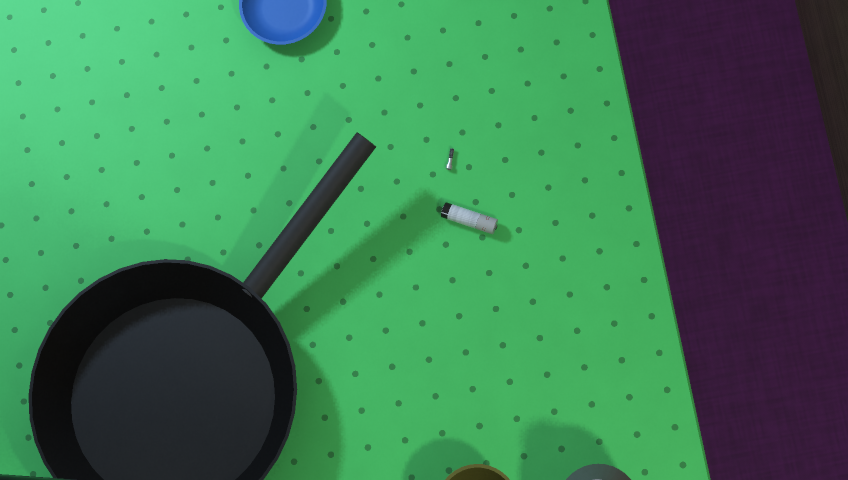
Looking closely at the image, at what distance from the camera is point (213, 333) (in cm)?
179.8

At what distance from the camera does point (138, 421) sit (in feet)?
5.860

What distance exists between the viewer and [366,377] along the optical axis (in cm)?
177.8

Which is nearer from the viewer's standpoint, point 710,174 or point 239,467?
point 239,467

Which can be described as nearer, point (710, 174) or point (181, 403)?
point (181, 403)

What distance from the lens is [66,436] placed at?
1780 millimetres

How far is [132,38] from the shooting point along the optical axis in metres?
1.877

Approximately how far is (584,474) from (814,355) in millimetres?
860

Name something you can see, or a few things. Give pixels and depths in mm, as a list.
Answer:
- battery (469, 218): 1787 mm

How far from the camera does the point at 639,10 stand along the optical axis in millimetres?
2520

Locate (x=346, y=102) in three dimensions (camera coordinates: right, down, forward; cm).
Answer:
(-7.1, -12.7, 184.0)

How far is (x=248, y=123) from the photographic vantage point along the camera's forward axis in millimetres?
1845

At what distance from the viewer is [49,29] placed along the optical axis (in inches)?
74.33

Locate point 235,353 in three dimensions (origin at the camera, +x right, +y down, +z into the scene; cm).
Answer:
(-16.9, 10.2, 179.1)

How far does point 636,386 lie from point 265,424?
33.0 cm

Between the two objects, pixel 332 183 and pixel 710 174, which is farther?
pixel 710 174

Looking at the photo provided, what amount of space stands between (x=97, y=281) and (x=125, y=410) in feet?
0.390

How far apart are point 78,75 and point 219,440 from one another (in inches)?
14.78
